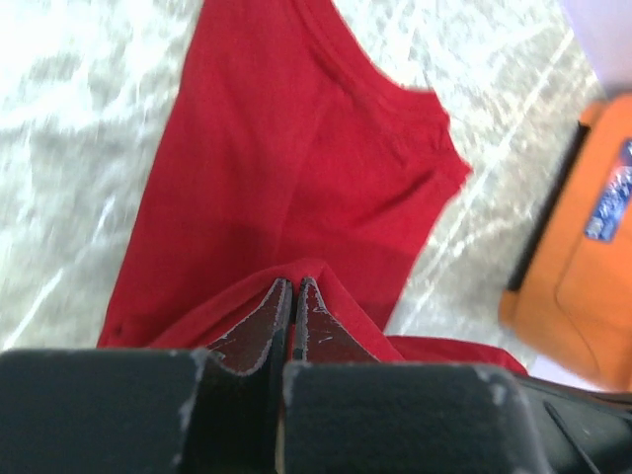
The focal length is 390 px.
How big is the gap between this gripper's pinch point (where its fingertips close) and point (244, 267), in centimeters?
12.0

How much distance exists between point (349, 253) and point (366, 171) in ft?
0.220

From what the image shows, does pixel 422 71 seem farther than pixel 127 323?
Yes

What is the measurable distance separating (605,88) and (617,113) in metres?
0.068

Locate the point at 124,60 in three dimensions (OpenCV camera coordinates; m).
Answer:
(-0.096, -0.091, 0.194)

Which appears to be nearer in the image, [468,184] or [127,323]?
[127,323]

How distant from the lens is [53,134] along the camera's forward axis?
18.6cm

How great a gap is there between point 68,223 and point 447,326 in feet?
1.311

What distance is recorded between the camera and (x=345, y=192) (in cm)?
29.3

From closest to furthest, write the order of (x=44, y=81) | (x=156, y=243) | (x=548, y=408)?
(x=44, y=81) < (x=156, y=243) < (x=548, y=408)

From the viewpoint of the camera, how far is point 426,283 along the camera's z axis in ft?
1.326

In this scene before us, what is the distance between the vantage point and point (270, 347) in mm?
81

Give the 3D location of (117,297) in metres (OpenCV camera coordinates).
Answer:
(-0.115, 0.034, 0.224)

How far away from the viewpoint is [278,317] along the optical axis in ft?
0.330

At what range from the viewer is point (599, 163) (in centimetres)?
45.4

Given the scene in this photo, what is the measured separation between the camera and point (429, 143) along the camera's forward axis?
0.329 meters

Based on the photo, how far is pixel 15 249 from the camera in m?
0.191

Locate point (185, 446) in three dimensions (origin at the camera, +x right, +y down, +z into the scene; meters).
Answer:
(-0.011, 0.018, 0.034)

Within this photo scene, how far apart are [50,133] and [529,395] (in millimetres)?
319

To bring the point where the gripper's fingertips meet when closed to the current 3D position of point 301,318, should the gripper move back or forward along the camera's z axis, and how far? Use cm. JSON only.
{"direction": "back", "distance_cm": 4.7}

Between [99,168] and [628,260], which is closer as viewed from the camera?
[99,168]

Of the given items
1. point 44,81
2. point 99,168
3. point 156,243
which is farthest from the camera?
point 156,243

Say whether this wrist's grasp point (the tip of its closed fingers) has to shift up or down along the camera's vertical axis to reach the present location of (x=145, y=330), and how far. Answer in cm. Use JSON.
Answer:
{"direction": "down", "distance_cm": 3.8}

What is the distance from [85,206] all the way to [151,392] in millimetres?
205

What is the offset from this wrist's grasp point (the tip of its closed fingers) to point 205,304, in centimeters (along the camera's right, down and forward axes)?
(-6.4, 2.5, 10.1)

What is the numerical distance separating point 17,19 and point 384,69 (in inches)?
8.76

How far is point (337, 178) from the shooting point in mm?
285
